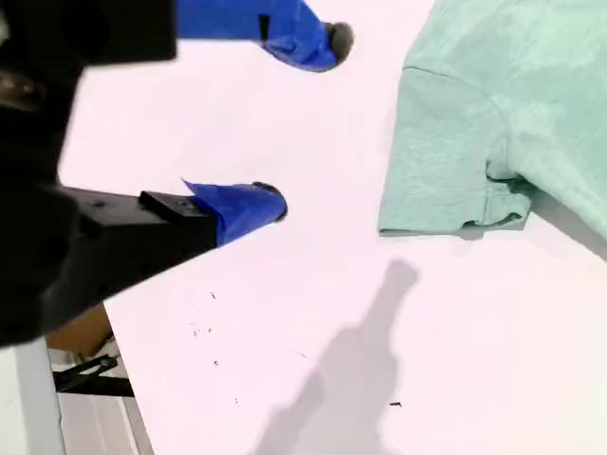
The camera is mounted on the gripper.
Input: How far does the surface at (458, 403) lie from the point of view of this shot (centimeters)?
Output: 15.7 centimeters
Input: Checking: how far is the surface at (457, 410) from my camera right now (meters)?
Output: 0.156 meters
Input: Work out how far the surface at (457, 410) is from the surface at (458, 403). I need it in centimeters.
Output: 0.3 centimeters
